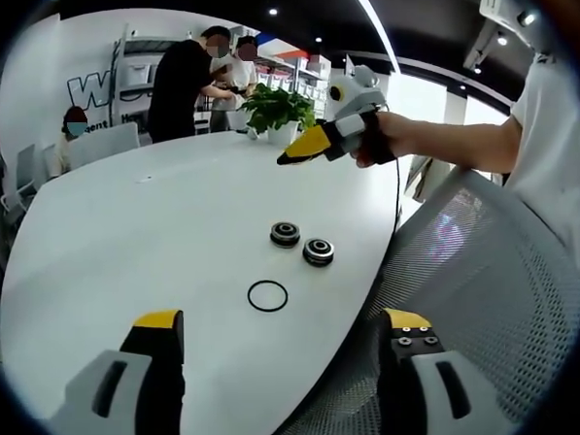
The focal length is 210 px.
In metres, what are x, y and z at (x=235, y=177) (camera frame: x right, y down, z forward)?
(-0.143, -0.106, 0.518)

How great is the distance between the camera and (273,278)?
239 mm

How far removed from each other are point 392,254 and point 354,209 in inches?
5.39

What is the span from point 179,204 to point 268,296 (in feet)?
0.898

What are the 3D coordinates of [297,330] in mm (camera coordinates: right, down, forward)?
(8, 112, 180)

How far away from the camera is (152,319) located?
3.08 inches

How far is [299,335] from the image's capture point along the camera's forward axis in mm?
175

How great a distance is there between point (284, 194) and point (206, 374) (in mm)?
378

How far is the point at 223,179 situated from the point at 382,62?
604.4 centimetres

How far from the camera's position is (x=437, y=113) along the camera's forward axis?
150.64 inches

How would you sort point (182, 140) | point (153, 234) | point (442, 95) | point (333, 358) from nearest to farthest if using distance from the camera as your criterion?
1. point (333, 358)
2. point (153, 234)
3. point (182, 140)
4. point (442, 95)

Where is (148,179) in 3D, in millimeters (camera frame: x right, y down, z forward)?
(-396, -109, 466)

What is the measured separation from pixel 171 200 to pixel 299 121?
2.388 ft

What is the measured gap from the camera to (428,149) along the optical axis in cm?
24.3

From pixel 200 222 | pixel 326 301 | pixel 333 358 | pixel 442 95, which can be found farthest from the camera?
pixel 442 95

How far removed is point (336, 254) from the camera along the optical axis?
0.291 meters

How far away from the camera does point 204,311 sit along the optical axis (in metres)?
0.183

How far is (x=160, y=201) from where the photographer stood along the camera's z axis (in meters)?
0.368

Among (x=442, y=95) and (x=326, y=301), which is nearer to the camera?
(x=326, y=301)

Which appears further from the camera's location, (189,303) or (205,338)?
(189,303)

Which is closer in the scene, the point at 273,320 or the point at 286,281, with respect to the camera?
the point at 273,320

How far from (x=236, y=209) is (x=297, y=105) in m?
0.690

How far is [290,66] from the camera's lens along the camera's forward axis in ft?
9.798
